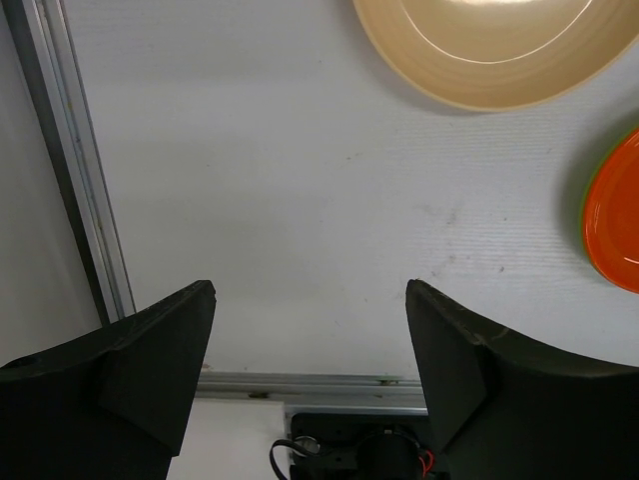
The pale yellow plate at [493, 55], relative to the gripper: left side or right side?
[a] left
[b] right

b

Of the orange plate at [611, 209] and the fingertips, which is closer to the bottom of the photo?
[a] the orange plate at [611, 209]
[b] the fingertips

b

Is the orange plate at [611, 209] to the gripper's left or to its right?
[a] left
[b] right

b

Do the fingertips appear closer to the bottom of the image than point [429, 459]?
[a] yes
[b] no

b

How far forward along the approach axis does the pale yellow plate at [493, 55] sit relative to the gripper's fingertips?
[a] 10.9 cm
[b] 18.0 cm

b

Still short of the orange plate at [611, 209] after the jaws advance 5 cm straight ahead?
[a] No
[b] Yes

b

